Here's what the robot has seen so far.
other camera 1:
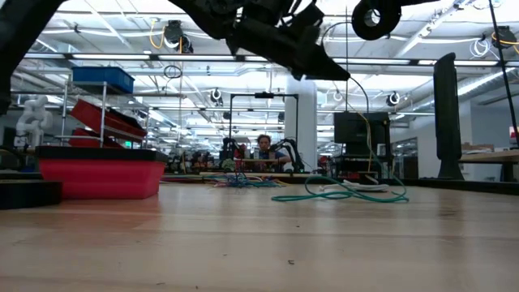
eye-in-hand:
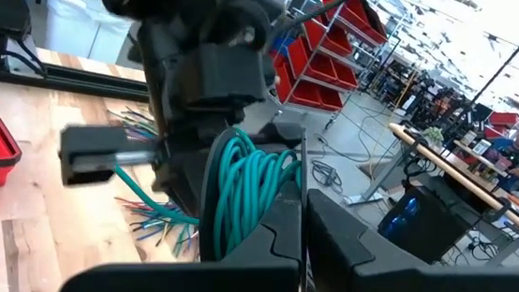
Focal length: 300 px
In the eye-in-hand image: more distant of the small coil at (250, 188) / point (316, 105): Point (316, 105).
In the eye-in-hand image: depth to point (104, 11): 6ft.
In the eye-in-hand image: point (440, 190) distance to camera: 7ft.
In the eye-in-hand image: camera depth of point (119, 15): 1ft.
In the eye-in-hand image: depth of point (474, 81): 14ft.
